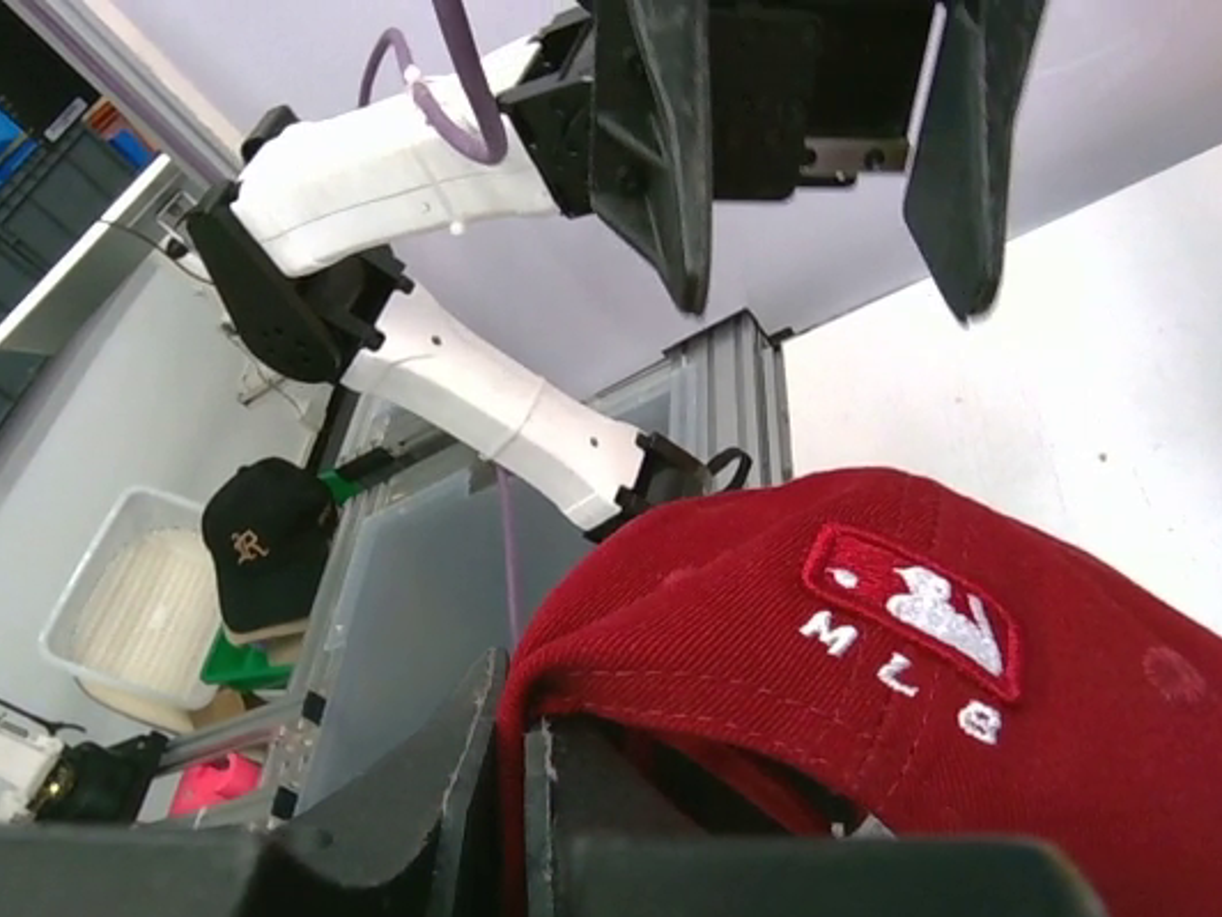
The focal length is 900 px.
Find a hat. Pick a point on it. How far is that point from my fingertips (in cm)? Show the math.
Where the fingertips would meet: at (522, 665), depth ~ 14.9 cm
Hat: at (272, 518), depth ~ 123.1 cm
Forward = object depth - fingertip depth = 123.1 - 14.9 = 108.2 cm
Right of the fingertips ~ -38.9 cm
Down from the fingertips ~ -8.1 cm
Distance = sqrt(forward**2 + right**2 + down**2) = sqrt(108.2**2 + (-38.9)**2 + (-8.1)**2) = 115.3 cm
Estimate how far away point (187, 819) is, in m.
0.997
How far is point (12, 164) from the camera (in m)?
2.583
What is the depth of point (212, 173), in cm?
77.8
